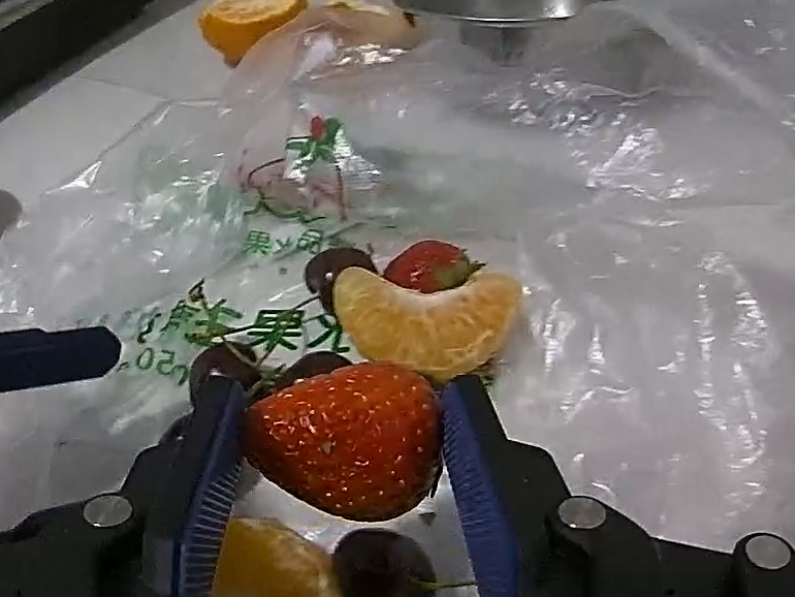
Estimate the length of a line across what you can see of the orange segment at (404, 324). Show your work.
Real size ~ 5.6 cm
Endpoints: (342, 323), (512, 326)
Size in pixels = sqrt((512 - 342)**2 + (326 - 323)**2) = 170 px
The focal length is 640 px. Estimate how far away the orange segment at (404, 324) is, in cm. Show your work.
Depth = focal length * real size / size in pixels = 640 * 5.6 / 170 = 21.1 cm
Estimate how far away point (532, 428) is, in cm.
18.5
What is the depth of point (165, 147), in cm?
27.5
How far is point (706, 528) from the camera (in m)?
0.12
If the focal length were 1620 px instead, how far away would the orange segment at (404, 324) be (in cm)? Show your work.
Depth = focal length * real size / size in pixels = 1620 * 5.6 / 170 = 53.4 cm
